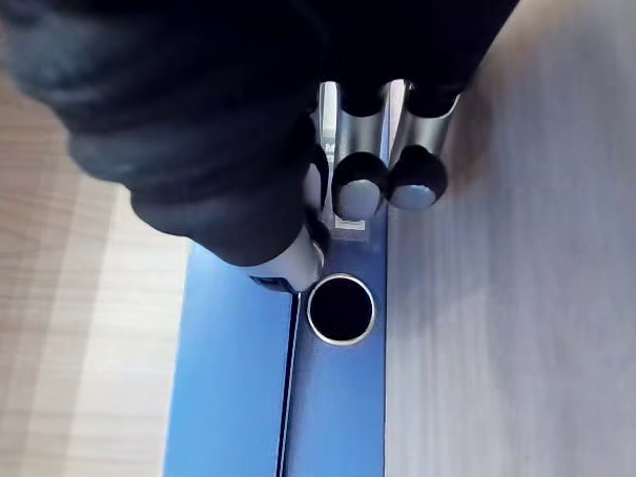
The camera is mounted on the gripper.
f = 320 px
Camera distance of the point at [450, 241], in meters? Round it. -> 0.11 meters
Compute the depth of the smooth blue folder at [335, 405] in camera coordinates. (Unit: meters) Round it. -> 0.15 meters
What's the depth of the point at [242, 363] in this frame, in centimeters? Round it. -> 15 centimeters
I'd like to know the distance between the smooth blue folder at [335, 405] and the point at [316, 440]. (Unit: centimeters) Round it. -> 2 centimeters
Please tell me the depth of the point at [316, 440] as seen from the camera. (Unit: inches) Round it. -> 6 inches
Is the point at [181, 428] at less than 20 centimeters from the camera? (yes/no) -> yes
